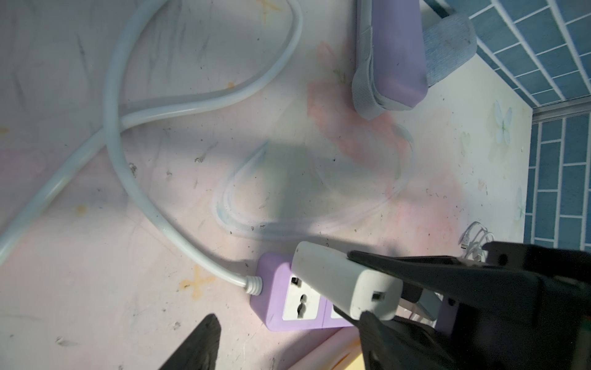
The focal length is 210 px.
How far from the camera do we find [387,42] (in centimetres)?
18.3

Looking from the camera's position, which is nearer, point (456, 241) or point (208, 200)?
point (208, 200)

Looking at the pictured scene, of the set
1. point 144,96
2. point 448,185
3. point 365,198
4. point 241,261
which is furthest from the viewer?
point 448,185

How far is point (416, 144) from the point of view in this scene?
28.6 cm

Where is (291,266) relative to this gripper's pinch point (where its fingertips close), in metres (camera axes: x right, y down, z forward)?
(0.001, -0.001, 0.065)

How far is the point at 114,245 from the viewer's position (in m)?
0.129

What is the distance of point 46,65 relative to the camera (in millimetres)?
112

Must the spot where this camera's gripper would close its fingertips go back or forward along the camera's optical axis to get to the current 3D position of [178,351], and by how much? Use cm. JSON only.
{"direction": "back", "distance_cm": 2.5}

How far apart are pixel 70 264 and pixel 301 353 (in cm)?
19.4

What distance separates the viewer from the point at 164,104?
0.139m

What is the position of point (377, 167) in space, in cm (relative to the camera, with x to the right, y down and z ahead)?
(10.7, -3.3, 24.8)

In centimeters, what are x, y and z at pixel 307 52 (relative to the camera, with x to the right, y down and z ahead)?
(1.7, -12.6, 19.2)

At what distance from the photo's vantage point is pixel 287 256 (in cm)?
16.9

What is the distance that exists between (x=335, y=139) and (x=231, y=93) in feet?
0.357

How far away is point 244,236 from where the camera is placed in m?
0.170

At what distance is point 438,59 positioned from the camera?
248mm

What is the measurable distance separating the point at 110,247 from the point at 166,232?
3.1 cm

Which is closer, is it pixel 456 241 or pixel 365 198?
pixel 365 198

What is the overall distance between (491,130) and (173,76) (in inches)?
21.99

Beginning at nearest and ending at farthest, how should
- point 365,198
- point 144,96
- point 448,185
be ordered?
point 144,96
point 365,198
point 448,185

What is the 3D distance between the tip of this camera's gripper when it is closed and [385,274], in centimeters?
6.6

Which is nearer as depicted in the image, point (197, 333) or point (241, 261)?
point (197, 333)

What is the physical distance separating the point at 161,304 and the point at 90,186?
0.083 meters

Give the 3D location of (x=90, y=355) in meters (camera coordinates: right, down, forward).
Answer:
(-0.121, 0.089, 0.125)

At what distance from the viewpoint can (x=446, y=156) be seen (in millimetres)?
329

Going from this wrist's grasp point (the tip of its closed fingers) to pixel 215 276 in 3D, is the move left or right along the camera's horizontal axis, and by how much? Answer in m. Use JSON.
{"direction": "left", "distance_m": 0.057}

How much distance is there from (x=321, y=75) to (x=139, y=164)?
17.0 cm
